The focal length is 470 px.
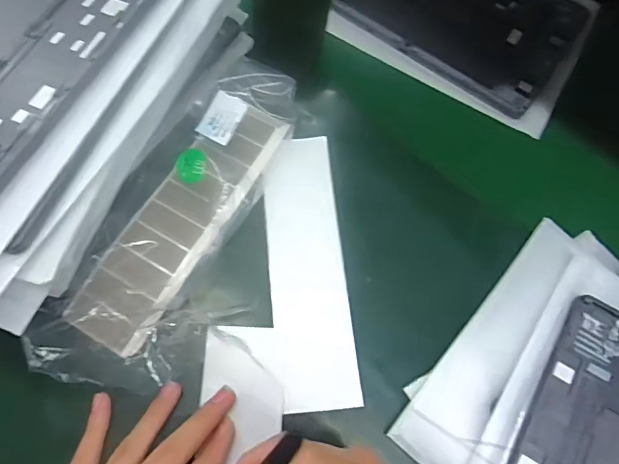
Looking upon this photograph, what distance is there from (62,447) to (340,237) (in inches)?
9.40

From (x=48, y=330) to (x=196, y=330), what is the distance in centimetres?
9.4

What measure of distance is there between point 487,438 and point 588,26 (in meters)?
0.40

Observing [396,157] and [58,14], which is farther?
[396,157]

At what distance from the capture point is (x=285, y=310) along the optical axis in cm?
34.7

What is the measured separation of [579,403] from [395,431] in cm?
12.2

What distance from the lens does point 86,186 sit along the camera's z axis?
0.830 ft

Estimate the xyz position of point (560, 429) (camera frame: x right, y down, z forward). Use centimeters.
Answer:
(16.1, 12.8, 31.5)

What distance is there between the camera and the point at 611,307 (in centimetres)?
33.7

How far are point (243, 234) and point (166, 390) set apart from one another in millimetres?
122

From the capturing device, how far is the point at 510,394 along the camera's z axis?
1.051 ft

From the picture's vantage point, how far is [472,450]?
1.022 feet

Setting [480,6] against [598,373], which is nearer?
[598,373]

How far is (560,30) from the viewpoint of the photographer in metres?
0.46

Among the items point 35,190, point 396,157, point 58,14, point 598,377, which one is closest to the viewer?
point 35,190

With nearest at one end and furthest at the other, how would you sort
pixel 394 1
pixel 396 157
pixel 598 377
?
1. pixel 598 377
2. pixel 396 157
3. pixel 394 1

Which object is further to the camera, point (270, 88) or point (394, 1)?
point (394, 1)

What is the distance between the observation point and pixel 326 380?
1.085 ft

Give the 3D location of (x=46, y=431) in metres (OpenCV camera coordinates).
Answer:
(-0.170, 0.128, 0.294)

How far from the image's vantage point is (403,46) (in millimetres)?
437

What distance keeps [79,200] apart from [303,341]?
0.18 metres

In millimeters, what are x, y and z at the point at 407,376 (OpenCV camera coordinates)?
(67, 100, 332)

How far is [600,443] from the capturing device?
1.033 feet
